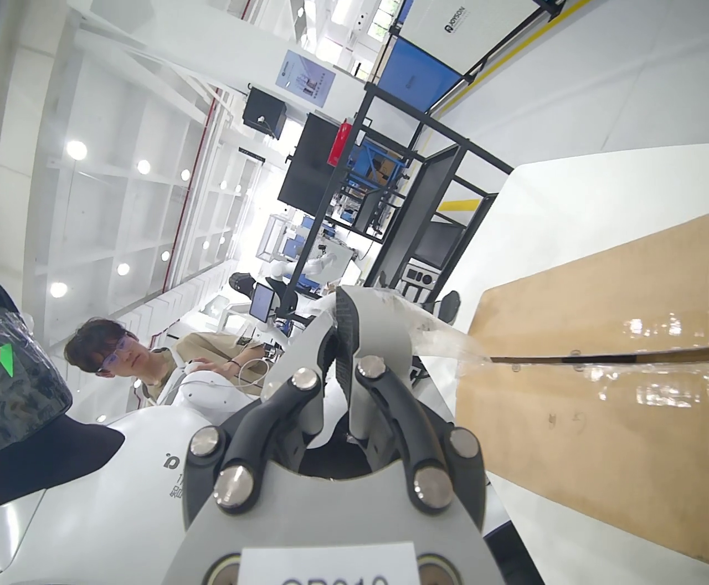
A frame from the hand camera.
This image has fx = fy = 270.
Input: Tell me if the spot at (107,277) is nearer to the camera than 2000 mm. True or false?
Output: false
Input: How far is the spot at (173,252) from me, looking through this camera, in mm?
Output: I'd estimate 4857 mm.
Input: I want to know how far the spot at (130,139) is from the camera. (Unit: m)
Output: 3.394 m, roughly.
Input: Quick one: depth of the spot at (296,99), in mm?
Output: Its depth is about 3324 mm.
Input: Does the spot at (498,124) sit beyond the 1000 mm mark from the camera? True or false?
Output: true
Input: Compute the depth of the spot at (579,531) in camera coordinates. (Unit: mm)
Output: Maybe 298 mm.
